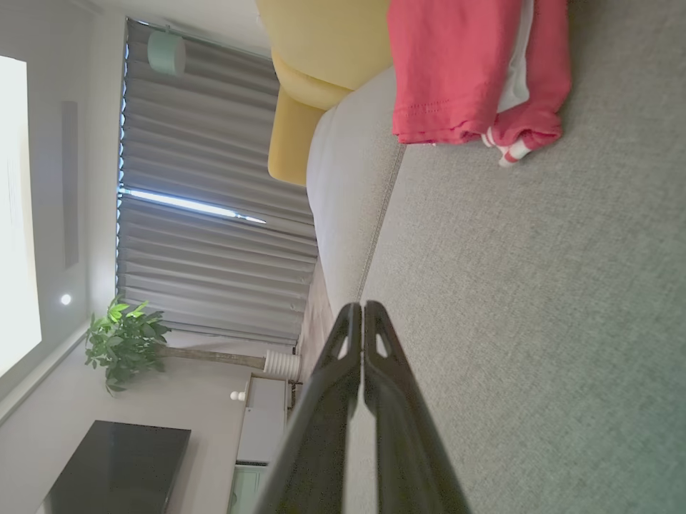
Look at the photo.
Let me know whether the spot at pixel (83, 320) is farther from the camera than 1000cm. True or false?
false

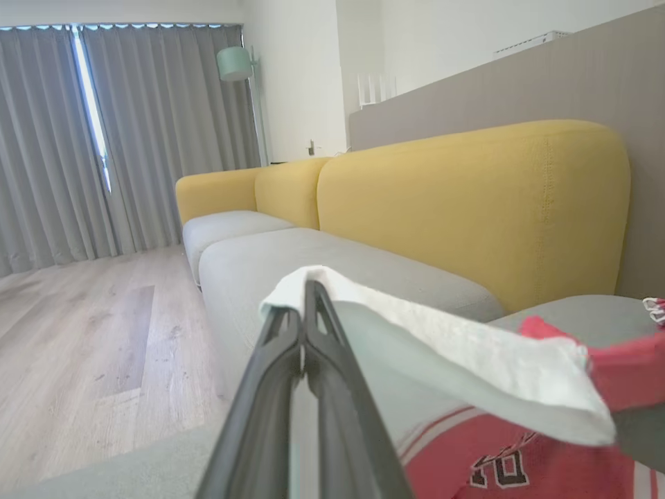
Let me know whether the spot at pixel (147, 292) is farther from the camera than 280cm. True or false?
false

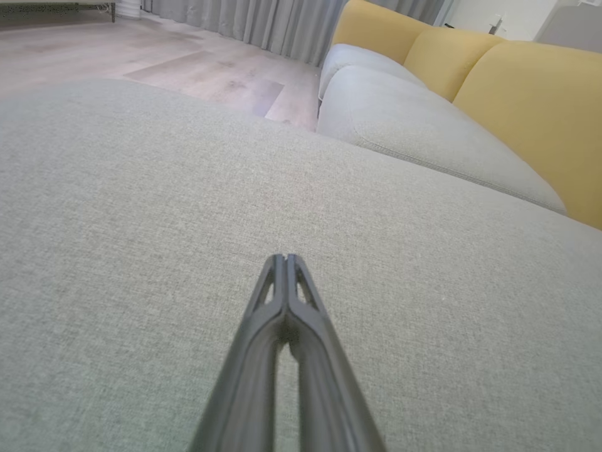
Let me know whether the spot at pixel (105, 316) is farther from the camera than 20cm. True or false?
false

